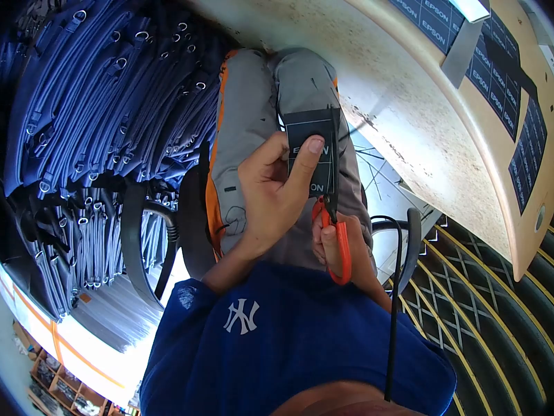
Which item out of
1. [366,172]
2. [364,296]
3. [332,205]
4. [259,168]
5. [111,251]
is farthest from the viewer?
[366,172]

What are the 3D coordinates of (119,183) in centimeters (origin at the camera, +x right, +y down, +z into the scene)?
(-45.5, -7.0, 48.6)

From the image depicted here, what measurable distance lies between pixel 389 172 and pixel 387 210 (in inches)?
7.50

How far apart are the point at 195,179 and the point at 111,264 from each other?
1.501 ft

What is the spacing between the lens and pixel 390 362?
123mm

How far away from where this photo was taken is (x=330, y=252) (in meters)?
0.231

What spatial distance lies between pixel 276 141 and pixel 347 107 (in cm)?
47.9

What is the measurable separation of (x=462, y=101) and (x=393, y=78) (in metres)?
0.128

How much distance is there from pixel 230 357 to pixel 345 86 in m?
0.541

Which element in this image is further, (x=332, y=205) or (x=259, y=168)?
(x=332, y=205)

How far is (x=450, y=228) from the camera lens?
933 mm

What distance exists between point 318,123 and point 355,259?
0.166 metres

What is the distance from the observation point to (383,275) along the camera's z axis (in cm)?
109.7

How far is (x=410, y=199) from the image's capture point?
0.937m

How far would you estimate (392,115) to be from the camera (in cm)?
37.1

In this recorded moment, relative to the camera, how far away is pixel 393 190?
0.930 meters

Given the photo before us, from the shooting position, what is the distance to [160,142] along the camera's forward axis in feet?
1.632

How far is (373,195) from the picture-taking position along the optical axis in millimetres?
935

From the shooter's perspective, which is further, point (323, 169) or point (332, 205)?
point (332, 205)

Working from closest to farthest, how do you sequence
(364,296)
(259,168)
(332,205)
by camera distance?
(259,168), (332,205), (364,296)

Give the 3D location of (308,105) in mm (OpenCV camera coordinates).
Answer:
(54, -180, 339)

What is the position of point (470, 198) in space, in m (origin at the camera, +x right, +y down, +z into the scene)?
(0.428, -0.022, 0.325)
